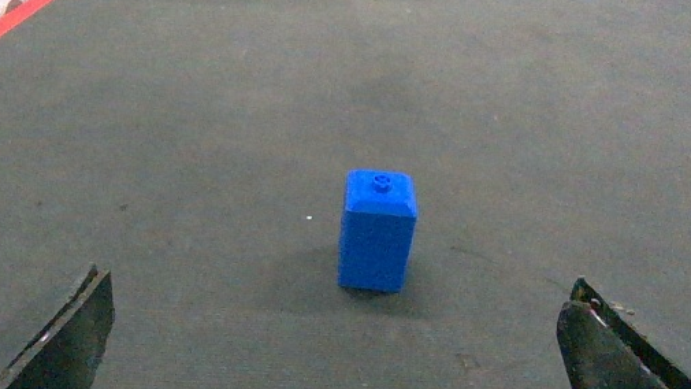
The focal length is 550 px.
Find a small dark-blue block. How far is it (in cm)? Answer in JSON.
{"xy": [381, 208], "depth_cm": 34.5}
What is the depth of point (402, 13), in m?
0.953
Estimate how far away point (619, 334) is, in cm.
8.7
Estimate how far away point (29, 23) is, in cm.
82.5
